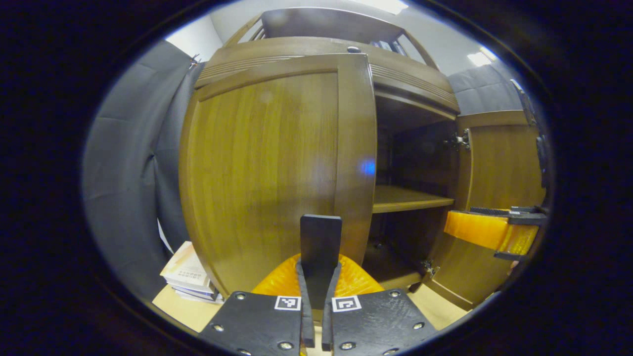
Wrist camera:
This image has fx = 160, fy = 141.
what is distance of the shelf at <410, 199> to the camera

0.310 metres.

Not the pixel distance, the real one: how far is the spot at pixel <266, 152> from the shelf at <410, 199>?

0.321 metres.

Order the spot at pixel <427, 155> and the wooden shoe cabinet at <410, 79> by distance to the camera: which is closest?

The wooden shoe cabinet at <410, 79>.

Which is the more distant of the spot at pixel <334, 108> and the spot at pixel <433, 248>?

The spot at pixel <433, 248>.

